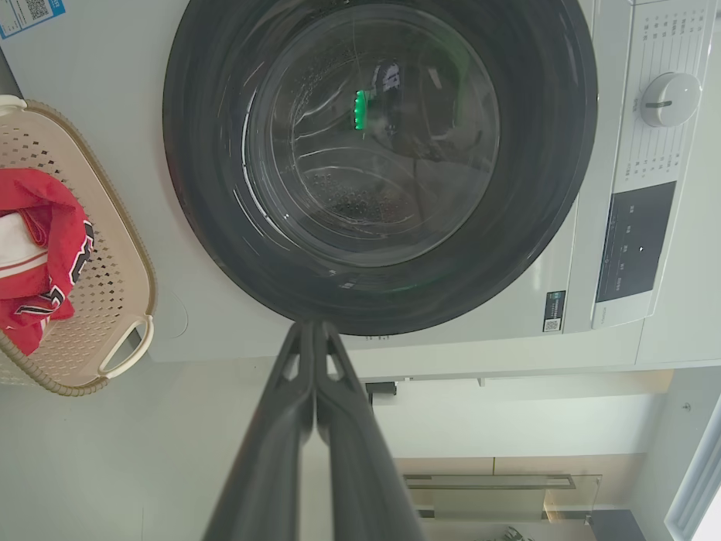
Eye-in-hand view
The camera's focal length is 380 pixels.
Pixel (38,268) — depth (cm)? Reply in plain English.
Roughly 36.2 centimeters.

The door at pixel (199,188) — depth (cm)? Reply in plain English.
Roughly 47.2 centimeters.

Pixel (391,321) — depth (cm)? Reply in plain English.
Roughly 50.0 centimeters.

